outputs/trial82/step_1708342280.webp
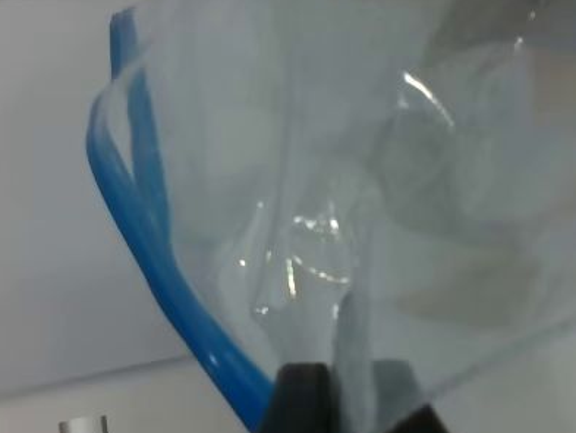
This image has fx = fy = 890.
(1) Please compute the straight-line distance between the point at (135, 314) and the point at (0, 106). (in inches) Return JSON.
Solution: {"value_in": 10.2}
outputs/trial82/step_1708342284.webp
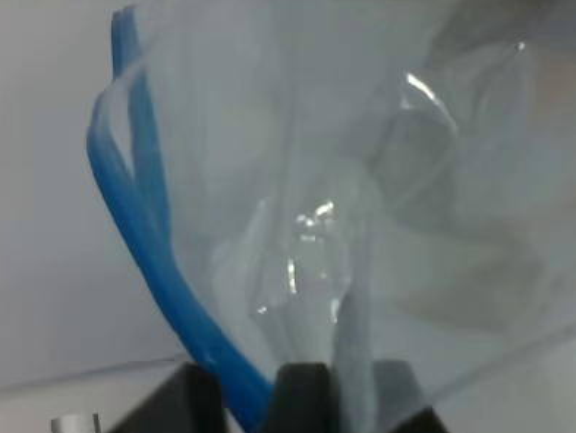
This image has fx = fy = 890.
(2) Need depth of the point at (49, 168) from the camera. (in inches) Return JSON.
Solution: {"value_in": 32.7}
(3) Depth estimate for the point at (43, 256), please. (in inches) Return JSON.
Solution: {"value_in": 34.2}
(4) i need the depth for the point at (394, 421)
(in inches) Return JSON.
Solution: {"value_in": 3.9}
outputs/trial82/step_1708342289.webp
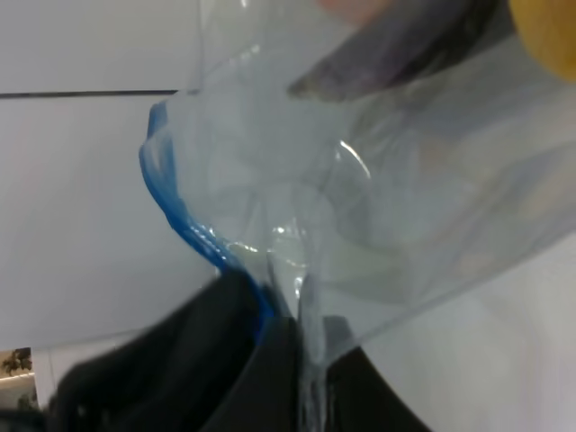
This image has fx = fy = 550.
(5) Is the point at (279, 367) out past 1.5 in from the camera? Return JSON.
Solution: {"value": true}
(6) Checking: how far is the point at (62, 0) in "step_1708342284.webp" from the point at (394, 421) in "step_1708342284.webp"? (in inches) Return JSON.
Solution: {"value_in": 28.8}
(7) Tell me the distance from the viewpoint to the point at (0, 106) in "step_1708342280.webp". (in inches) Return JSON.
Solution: {"value_in": 31.3}
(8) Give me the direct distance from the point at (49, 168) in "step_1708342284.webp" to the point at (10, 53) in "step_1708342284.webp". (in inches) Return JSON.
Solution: {"value_in": 4.4}
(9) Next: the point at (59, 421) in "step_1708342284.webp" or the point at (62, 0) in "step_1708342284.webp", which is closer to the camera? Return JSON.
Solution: {"value": "point at (62, 0) in \"step_1708342284.webp\""}
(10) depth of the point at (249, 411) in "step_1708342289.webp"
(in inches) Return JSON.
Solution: {"value_in": 3.2}
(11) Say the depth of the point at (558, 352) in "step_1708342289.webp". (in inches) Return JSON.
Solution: {"value_in": 9.8}
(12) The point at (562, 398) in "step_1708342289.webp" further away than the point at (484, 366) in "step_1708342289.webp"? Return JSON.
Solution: {"value": false}
